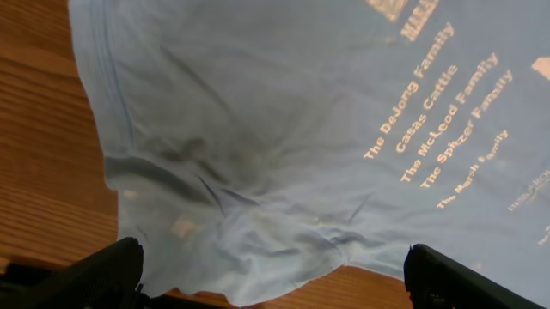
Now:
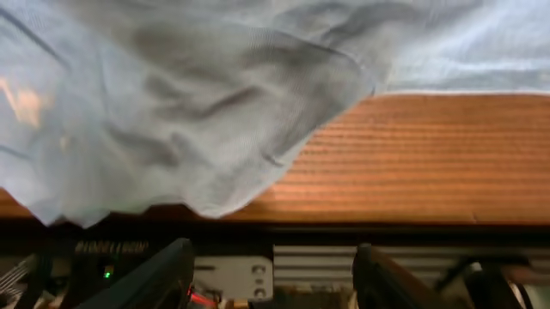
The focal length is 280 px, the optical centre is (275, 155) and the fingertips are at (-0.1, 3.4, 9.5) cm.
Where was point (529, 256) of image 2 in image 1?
out of view
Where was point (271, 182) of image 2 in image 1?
[285, 293]
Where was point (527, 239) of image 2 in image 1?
out of view
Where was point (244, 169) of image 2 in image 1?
[274, 283]
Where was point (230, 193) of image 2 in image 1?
[259, 295]
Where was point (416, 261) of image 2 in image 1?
out of view
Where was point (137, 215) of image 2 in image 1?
[188, 294]
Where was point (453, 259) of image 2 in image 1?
out of view
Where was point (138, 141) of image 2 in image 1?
[228, 257]
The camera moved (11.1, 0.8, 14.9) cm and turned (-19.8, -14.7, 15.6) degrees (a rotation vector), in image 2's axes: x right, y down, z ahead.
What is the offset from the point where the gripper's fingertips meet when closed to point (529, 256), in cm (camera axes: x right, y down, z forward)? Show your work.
Match in image 1: out of view, so can't triangulate
Estimated depth ≈ 18.7 cm
Right of the camera ≈ 17.2 cm
Down from the camera ≈ 6.8 cm
Offset = (right, down, depth) - fingertips = (17.2, 6.8, 18.7) - (-0.1, 3.4, 9.5) = (17.3, 3.4, 9.2) cm
Between the fingers? no
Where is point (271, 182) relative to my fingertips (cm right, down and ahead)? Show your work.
Match in image 1: (285, 293)
Lens distortion: small
With the camera's turn undone = (285, 293) rotated by (19.8, 14.7, -15.6) degrees = (378, 175)
Shift in x = 378 - 271 = 107 px
Pixels from centre = 378 - 275 = 103 px
Depth = (focal length · move right - pixels from centre · move ahead) / shift = (280 · 11.1 - 103 · 14.9) / 107 = (3108 - 1534.7) / 107 = 1573.3 / 107 = 14.7 cm
Right of the camera = (x - centre x) · depth / focal length = (271 - 275) · 14.7 / 280 = -0.2 cm
Down from the camera = (y - centre y) · depth / focal length = (182 - 155) · 14.7 / 280 = 1.4 cm
Offset = (right, down, depth) - fingertips = (-0.2, 1.4, 14.7) - (-0.1, 3.4, 9.5) = (-0.1, -2.0, 5.2) cm
Between the fingers? no
